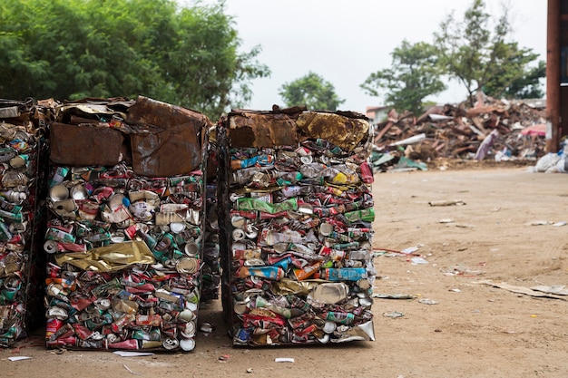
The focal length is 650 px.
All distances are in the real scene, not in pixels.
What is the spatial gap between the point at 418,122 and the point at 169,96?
47.5 ft

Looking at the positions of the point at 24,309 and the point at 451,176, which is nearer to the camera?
the point at 24,309

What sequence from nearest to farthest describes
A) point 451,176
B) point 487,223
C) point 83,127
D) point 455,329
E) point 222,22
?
point 83,127 → point 455,329 → point 487,223 → point 451,176 → point 222,22

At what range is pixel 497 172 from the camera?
20.5 m

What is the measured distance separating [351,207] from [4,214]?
230cm

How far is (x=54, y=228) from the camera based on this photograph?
419cm

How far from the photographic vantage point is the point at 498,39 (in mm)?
40125

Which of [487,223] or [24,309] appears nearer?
[24,309]

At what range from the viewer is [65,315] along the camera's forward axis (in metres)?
4.21

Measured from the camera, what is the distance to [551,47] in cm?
1697

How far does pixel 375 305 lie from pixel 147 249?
8.55 feet

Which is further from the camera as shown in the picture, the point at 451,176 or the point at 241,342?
the point at 451,176

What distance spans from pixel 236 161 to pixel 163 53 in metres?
20.5

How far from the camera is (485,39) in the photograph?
132ft

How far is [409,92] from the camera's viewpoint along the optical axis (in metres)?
47.7

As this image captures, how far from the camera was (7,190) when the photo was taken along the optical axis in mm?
4152

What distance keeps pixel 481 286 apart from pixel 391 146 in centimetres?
2097

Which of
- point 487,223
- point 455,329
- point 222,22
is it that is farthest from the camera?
point 222,22

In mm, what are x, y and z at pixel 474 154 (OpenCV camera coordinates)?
(8379, -1513, 28297)

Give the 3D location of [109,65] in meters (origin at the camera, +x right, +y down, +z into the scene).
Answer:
(-5.74, -4.05, 21.19)

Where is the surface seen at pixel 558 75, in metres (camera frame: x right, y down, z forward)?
(7.35, -3.04, 17.27)

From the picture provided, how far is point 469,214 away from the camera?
10.7 m

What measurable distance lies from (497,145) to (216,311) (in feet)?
83.2
